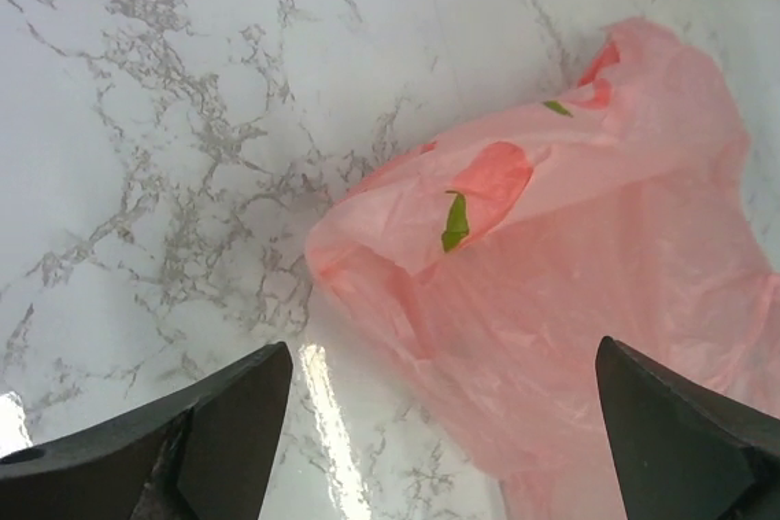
Q: Along the direction of approach, how far does the plastic bag seen at (553,225) lie ahead of the tips? Measure in m.
A: 0.142 m
Q: lateral offset of the plastic bag seen at (553,225) from the gripper fingers? Measure in m.
A: right: 0.062 m
